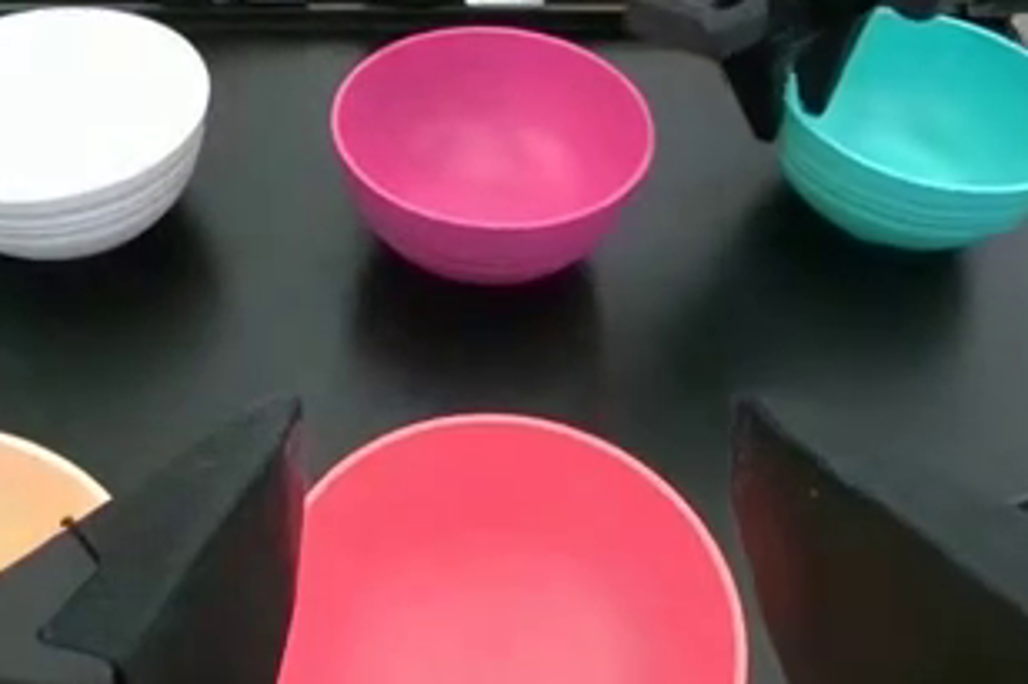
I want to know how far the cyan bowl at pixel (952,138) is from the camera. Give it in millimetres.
563mm
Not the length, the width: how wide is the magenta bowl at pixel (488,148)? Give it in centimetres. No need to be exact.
14cm
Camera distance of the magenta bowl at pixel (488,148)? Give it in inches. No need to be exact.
22in
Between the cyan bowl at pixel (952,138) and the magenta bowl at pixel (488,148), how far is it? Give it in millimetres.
244mm
